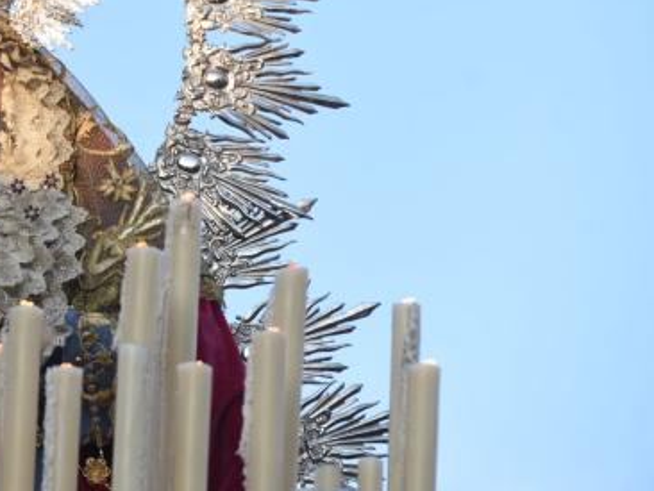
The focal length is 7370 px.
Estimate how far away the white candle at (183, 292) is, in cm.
1038.3
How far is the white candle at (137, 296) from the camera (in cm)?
1015.6
